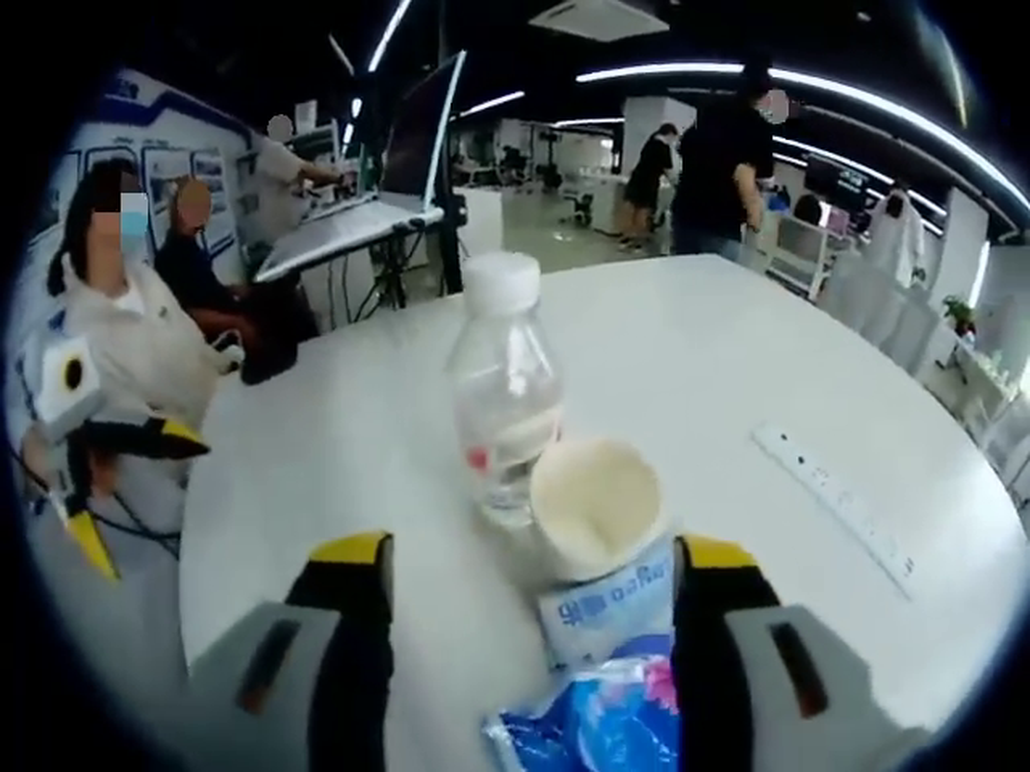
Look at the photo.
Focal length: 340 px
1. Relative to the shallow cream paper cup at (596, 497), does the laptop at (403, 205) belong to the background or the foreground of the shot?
The background
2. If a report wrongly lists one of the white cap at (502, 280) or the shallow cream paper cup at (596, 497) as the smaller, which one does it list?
The shallow cream paper cup
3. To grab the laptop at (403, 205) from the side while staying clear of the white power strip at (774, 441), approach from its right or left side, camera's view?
Left
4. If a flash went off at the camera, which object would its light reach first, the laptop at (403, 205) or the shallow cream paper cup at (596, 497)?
The shallow cream paper cup
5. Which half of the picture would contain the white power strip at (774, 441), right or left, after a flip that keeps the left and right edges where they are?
Right
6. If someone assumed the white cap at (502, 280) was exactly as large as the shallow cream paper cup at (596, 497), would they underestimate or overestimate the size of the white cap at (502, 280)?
Overestimate
